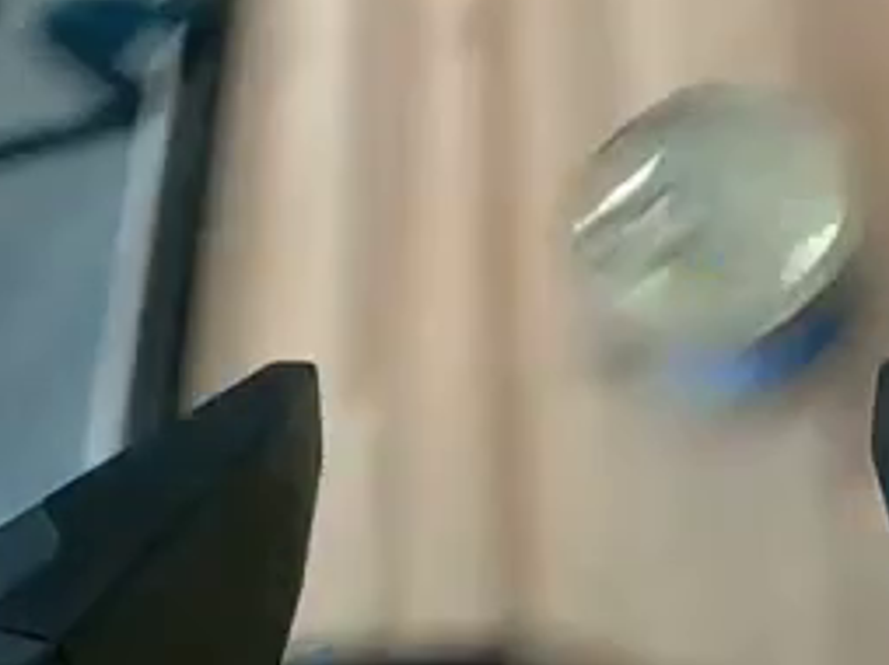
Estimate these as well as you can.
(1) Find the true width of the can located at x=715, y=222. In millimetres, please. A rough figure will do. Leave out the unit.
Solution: 83
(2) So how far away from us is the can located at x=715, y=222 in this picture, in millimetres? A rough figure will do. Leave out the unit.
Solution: 330
